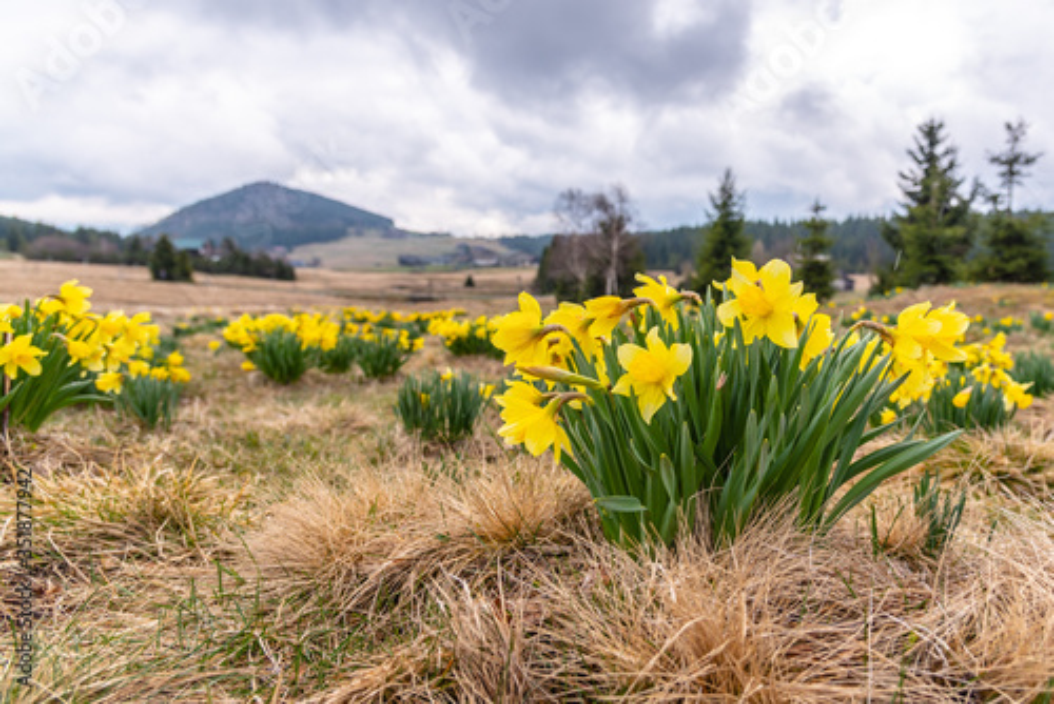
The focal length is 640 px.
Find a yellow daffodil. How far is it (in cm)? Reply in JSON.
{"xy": [766, 302], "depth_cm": 49.1}
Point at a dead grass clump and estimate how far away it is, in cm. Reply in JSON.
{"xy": [407, 536], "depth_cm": 63.8}
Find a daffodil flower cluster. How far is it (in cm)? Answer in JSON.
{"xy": [713, 399], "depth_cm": 51.2}
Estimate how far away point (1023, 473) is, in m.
0.94
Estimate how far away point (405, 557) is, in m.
0.60
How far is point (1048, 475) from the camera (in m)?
0.91
